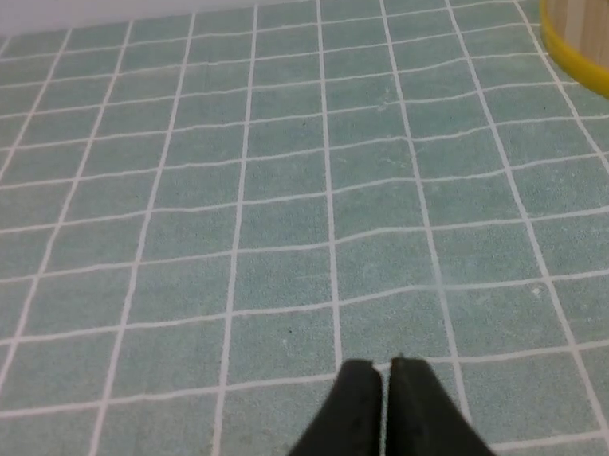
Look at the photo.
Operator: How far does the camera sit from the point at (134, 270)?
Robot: about 0.353m
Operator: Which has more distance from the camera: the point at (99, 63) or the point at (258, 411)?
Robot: the point at (99, 63)
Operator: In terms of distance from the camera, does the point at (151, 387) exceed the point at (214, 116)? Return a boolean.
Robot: false
